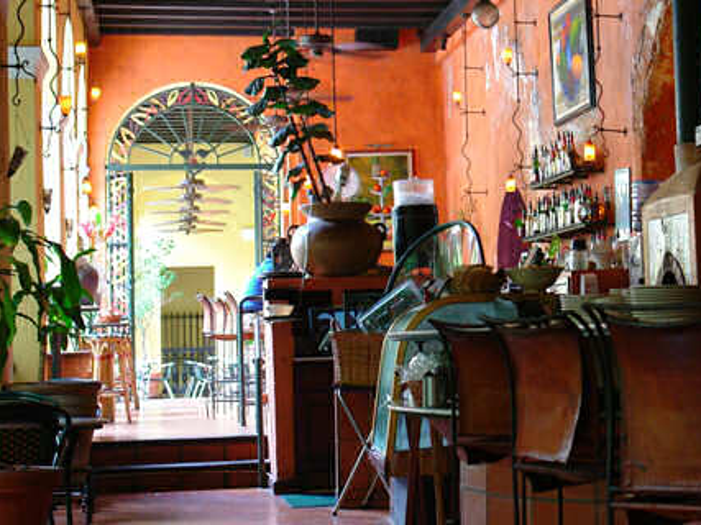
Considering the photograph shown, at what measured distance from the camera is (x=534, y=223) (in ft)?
37.0

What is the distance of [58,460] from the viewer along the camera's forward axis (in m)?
4.54

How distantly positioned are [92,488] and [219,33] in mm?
9875

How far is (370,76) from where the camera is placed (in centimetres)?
1531

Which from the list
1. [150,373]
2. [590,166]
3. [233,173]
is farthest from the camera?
[233,173]

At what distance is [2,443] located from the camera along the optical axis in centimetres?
467

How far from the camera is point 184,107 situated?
15024mm

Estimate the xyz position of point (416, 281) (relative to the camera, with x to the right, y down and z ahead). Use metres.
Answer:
(0.28, 0.08, 4.79)

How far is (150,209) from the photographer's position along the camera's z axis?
65.6 feet

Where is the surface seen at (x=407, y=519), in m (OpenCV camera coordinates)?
(0.23, 1.01, 4.49)

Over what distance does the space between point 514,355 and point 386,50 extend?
1296 centimetres

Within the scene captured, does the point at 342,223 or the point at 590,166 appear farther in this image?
the point at 590,166

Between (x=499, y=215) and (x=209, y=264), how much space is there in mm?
8825

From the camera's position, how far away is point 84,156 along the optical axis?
13.7 meters

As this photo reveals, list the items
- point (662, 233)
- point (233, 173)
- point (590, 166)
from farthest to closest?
point (233, 173) → point (590, 166) → point (662, 233)

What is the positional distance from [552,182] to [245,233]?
10609 millimetres

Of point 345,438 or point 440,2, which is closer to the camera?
point 345,438

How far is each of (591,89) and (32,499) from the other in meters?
7.50

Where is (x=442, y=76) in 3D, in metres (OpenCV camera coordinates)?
(1.24, -2.52, 15.40)

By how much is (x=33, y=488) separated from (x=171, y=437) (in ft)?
13.4

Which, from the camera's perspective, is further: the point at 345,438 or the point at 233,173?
the point at 233,173

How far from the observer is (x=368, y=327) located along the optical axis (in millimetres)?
5313

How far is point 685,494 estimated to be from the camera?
2.23 m
